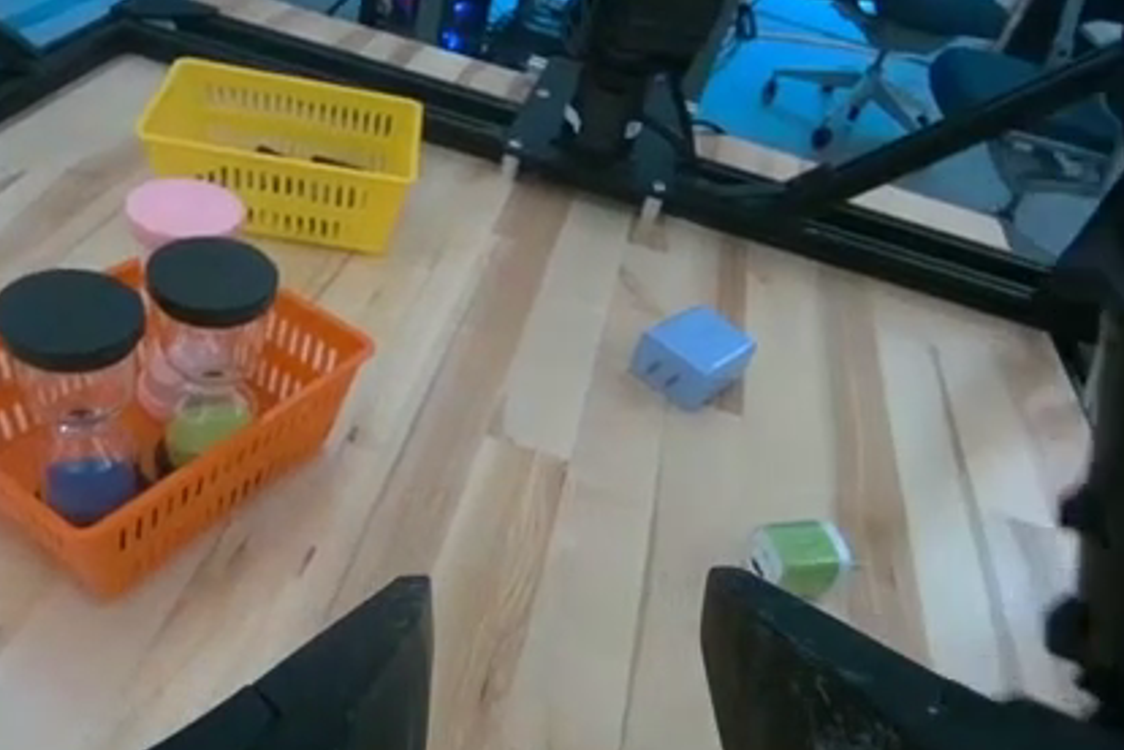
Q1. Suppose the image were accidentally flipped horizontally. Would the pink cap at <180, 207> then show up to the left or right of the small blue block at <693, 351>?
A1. right

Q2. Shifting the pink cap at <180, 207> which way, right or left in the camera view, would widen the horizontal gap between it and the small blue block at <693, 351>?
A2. left

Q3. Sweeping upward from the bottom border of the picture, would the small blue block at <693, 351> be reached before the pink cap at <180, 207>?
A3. yes

